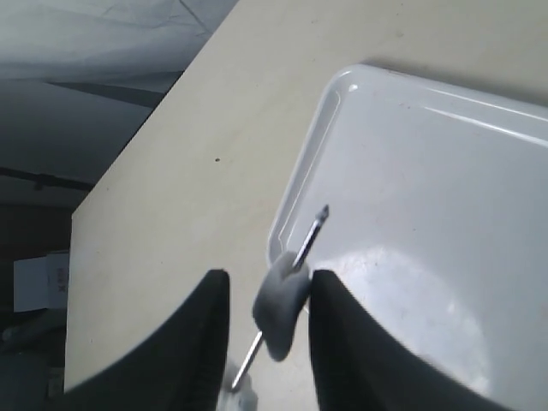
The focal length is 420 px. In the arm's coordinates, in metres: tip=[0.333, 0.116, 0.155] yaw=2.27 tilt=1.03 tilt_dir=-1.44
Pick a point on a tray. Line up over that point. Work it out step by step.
Tray: pixel (428, 215)
Where the gripper would land: (532, 277)
Gap right in the picture ≈ -0.059 m
Gap up in the picture ≈ 0.034 m
Picture right, in the arm's axes = (cos(yaw), sin(yaw)) = (cos(2.27), sin(2.27)) = (-0.644, 0.765)
Picture up, in the arm's axes = (-sin(yaw), cos(yaw)) = (-0.765, -0.644)
Move = gap right × picture right + gap up × picture up = -0.059 × (-0.644, 0.765) + 0.034 × (-0.765, -0.644) = (0.012, -0.067) m
Target = tip + move = (0.333, 0.116) + (0.012, -0.067) = (0.345, 0.049) m
Distance to move = √(0.012² + (-0.067)²) = 0.068 m
Lined up already (within 0.02 m)? 0.068 ≥ 0.02, so no
